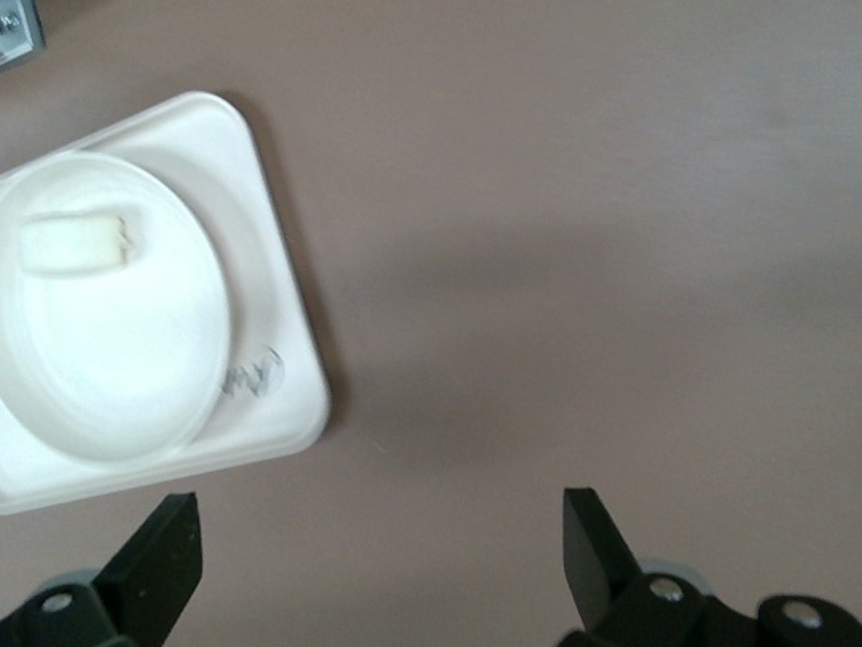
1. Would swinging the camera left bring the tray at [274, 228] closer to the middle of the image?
yes
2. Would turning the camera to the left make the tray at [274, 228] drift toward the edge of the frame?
no
